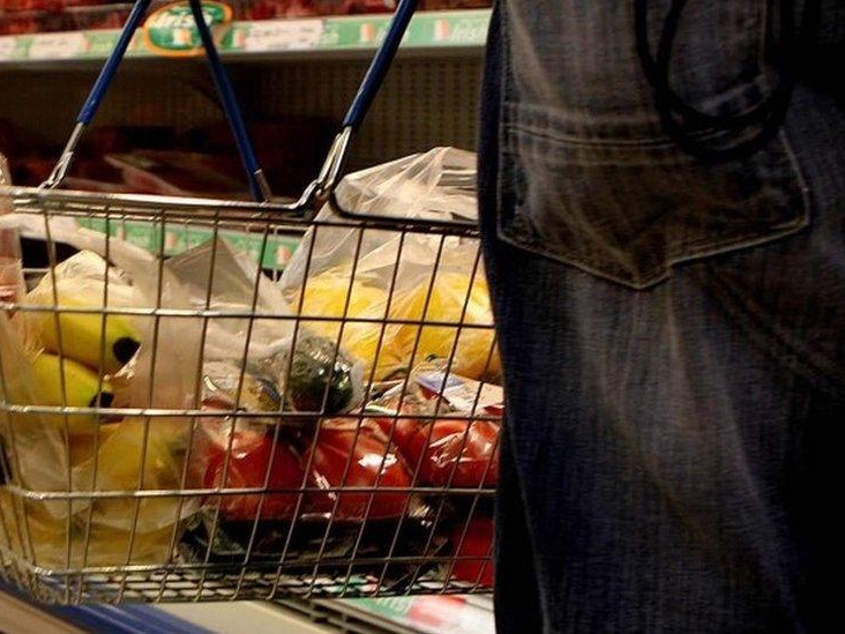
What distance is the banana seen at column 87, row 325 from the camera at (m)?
1.15 m
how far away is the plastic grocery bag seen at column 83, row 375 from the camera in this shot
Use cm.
115 cm
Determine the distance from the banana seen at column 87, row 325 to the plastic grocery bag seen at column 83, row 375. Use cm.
3 cm
